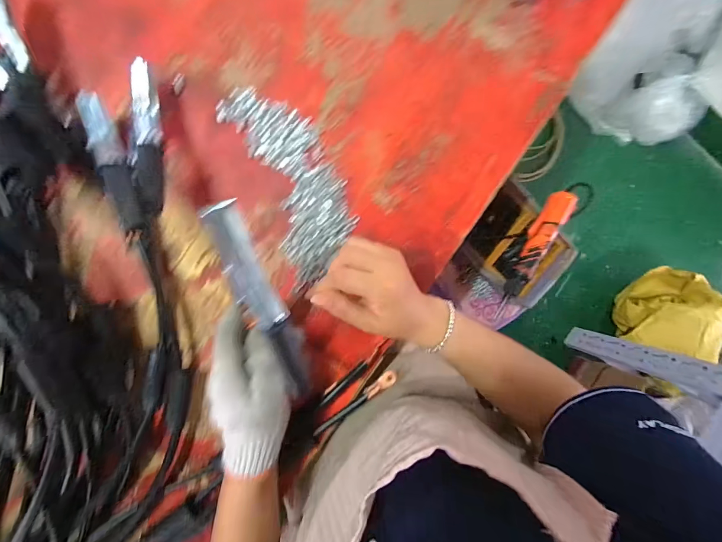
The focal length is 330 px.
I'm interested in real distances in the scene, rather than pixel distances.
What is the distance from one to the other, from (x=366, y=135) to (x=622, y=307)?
1.36m

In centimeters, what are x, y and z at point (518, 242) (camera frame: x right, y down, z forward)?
(33.0, -6.0, 69.7)

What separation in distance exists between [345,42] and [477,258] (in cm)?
48.6

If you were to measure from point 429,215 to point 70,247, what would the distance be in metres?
0.37

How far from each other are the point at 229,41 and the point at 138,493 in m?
0.48

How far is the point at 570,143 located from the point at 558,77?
4.273 feet

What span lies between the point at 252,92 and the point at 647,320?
1507 millimetres

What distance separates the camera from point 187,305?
346 millimetres

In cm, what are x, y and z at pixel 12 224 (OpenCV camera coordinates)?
(-30.8, -4.1, 29.3)

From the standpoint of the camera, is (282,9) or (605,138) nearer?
(282,9)

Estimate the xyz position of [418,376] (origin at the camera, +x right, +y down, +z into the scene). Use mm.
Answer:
(76, 139, 438)

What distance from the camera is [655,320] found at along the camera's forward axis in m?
1.21

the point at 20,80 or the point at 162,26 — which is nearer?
the point at 20,80

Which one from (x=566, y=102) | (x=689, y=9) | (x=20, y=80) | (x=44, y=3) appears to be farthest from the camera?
(x=566, y=102)

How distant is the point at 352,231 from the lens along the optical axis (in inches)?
14.45

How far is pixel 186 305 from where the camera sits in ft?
1.14

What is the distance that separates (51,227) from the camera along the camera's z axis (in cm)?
31.8

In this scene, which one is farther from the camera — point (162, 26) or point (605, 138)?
point (605, 138)

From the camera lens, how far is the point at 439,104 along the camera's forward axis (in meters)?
0.38

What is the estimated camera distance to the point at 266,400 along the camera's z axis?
0.897ft

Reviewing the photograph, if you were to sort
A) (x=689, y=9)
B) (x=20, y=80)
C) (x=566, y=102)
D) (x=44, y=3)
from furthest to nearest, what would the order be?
1. (x=566, y=102)
2. (x=689, y=9)
3. (x=44, y=3)
4. (x=20, y=80)

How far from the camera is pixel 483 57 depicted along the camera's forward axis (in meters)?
0.38

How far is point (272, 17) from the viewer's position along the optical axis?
0.35 meters
